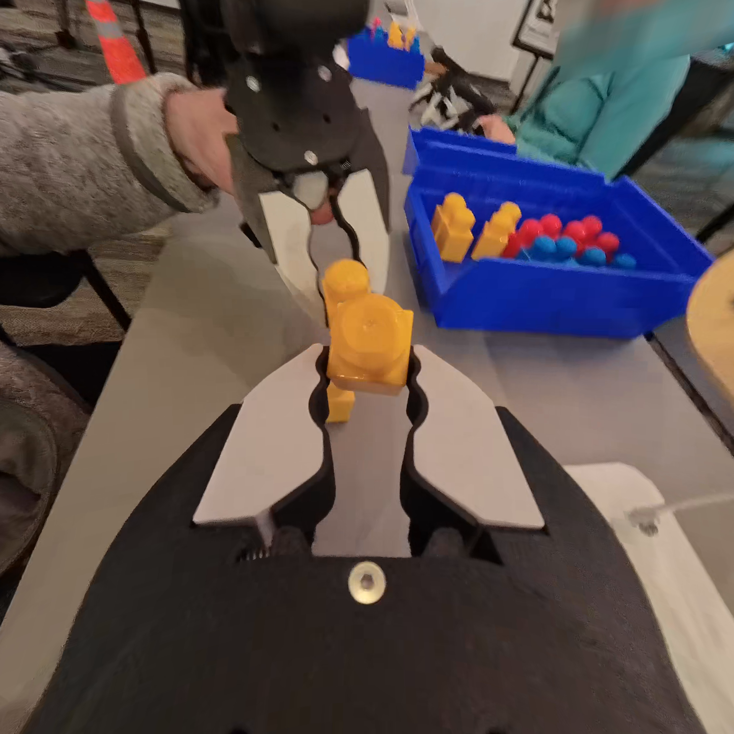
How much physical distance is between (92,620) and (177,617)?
16 millimetres

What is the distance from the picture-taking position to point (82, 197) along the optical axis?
240mm

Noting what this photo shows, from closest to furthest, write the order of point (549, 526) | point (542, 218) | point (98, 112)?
point (549, 526)
point (98, 112)
point (542, 218)

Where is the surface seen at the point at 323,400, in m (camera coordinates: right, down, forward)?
(-0.015, 0.012, 0.105)

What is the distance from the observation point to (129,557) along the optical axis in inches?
2.22

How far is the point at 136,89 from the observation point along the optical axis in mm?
209

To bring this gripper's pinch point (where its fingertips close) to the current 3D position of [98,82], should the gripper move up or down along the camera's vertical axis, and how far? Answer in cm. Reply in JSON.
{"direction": "up", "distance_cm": 201.0}

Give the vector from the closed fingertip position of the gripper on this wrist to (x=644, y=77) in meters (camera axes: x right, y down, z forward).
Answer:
(0.663, -0.683, 0.591)

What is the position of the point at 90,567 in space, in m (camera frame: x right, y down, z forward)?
(-0.162, 0.117, 0.181)

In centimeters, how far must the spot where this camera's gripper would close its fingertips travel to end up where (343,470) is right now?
12.9

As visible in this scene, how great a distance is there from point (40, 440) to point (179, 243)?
8.86 inches

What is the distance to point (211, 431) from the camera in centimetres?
8.3

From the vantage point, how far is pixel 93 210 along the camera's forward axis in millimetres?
248

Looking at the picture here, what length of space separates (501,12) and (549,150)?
4376mm

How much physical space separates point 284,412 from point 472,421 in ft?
0.179

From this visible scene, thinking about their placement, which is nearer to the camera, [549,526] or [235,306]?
[549,526]

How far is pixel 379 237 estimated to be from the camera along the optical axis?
0.215m

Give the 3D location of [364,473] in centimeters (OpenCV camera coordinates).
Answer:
(-0.2, 8.3, 24.0)

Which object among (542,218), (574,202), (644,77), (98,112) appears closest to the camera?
(98,112)

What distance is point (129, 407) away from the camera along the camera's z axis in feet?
0.773

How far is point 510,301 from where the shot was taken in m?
0.303

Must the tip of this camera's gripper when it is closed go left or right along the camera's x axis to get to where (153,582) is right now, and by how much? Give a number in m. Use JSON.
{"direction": "left", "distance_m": 0.037}

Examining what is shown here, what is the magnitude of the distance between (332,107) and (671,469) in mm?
411

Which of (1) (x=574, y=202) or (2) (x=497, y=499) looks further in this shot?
(1) (x=574, y=202)

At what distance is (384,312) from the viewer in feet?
0.334

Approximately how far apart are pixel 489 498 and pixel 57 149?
350 millimetres

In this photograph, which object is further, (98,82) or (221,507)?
(98,82)
